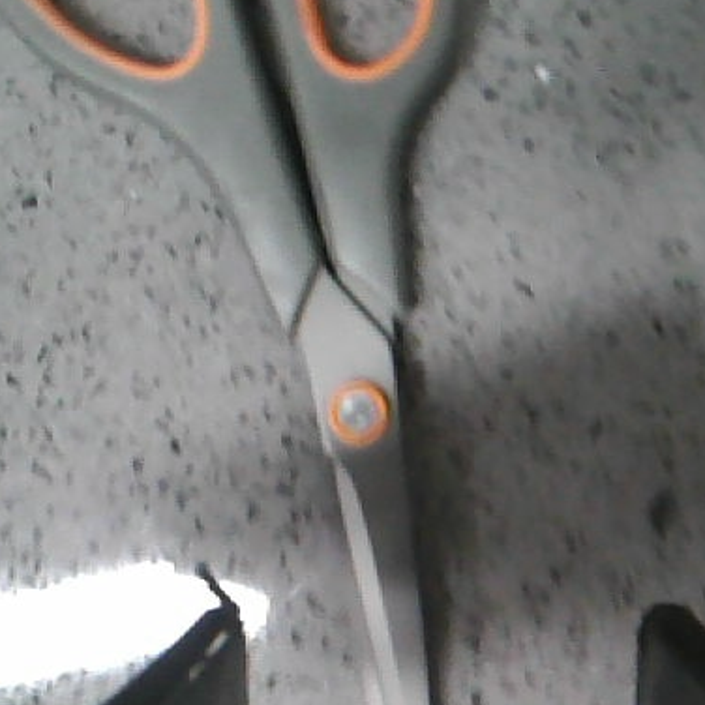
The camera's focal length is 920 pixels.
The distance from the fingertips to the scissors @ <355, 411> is 2.3 inches.
